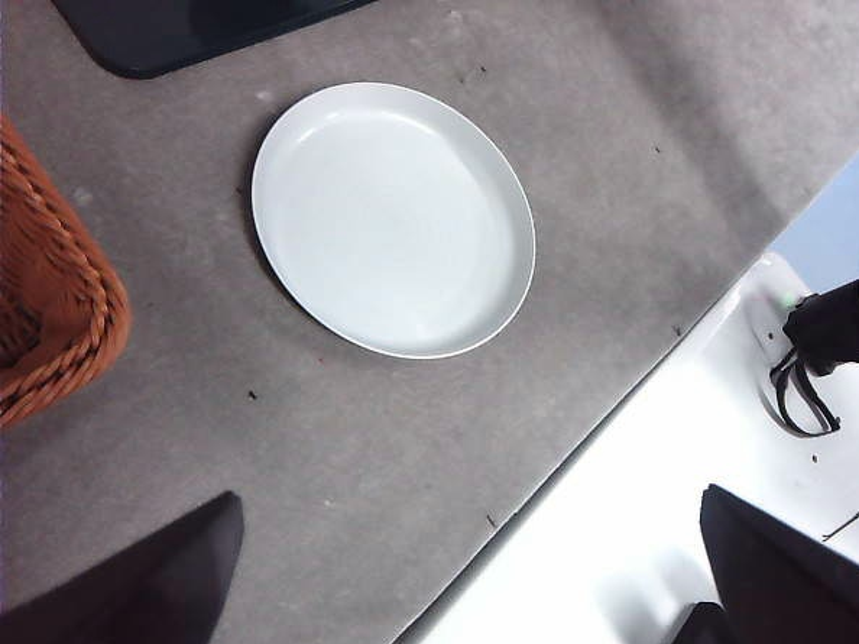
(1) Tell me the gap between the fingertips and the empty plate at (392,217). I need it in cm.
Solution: 32.8
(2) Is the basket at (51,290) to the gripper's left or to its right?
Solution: left
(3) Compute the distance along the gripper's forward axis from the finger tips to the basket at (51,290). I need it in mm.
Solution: 182
